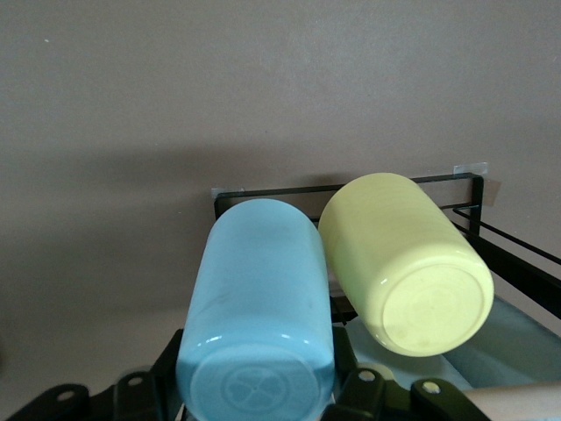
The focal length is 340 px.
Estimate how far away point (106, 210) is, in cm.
28.3
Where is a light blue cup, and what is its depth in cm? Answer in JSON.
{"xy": [255, 315], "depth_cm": 11.8}
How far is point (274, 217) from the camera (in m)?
0.18
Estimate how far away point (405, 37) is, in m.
0.26
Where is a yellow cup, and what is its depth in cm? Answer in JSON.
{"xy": [402, 258], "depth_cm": 13.5}
